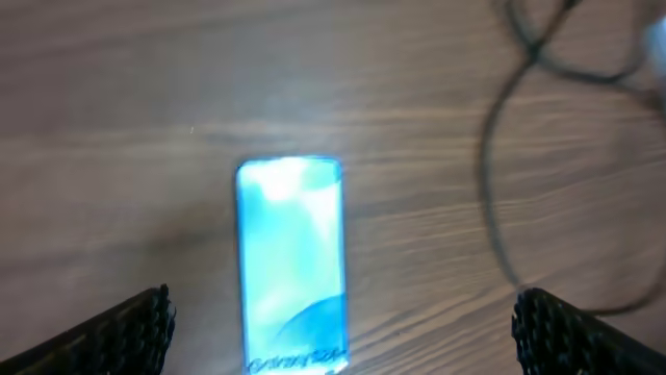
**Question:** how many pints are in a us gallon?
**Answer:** there are 8 pints in a us gallon.

**Question:** Please tell me the depth of the phone at <292, 261> as seen from the camera.
**Answer:** Roughly 243 mm

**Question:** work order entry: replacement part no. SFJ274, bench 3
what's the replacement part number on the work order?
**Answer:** SFJ274

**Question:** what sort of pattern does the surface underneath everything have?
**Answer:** streaky wood grain

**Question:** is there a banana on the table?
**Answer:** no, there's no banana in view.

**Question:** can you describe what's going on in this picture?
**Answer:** a flat rectangular item with a bright blue face lies on a brown wooden surface, and a dark cable curves along the right side. two black gripper fingers poke in from the lower corners. the whole shot is a bit blurry.

